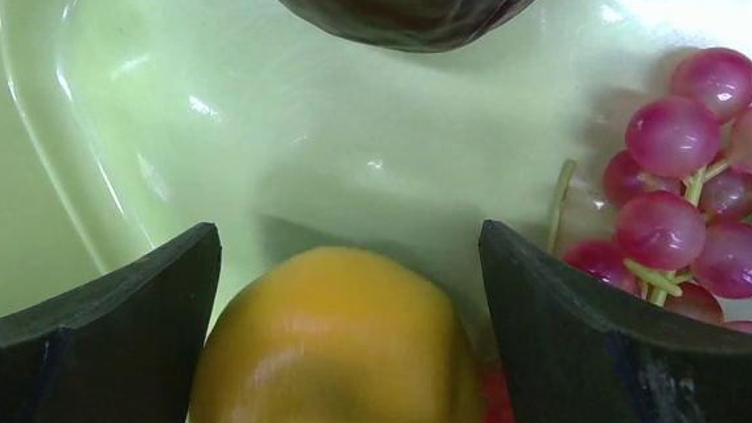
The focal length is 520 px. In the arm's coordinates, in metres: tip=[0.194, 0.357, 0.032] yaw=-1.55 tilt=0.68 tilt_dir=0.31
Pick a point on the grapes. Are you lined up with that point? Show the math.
Grapes: at (685, 192)
Spot straight below the gripper: (349, 236)
Gap right in the picture ≈ 0.084 m
Gap up in the picture ≈ 0.018 m
Picture right, in the arm's axes = (cos(yaw), sin(yaw)) = (cos(-1.55), sin(-1.55)) = (0.021, -1.000)
Picture up, in the arm's axes = (-sin(yaw), cos(yaw)) = (1.000, 0.021)
Move = gap right × picture right + gap up × picture up = 0.084 × (0.021, -1.000) + 0.018 × (1.000, 0.021) = (0.020, -0.084) m
Goal = tip + move = (0.194, 0.357) + (0.020, -0.084) = (0.214, 0.273) m
Distance to move = √(0.020² + (-0.084)²) = 0.086 m
Lined up (within 0.02 m)? 0.086 ≥ 0.02, so no
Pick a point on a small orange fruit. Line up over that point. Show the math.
Small orange fruit: at (335, 370)
Spot straight below the gripper: (349, 236)
Gap right in the picture ≈ 0.007 m (as if seen from straight overhead; perspective puts the point's pixel left of the landing spot)
Gap up in the picture ≈ -0.015 m
Picture right, in the arm's axes = (cos(yaw), sin(yaw)) = (cos(-1.55), sin(-1.55)) = (0.021, -1.000)
Picture up, in the arm's axes = (-sin(yaw), cos(yaw)) = (1.000, 0.021)
Move = gap right × picture right + gap up × picture up = 0.007 × (0.021, -1.000) + (-0.015) × (1.000, 0.021) = (-0.015, -0.007) m
Goal = tip + move = (0.194, 0.357) + (-0.015, -0.007) = (0.179, 0.350) m
Distance to move = √((-0.015)² + (-0.007)²) = 0.017 m
Already lined up (within 0.02 m)? 0.017 < 0.02, so yes
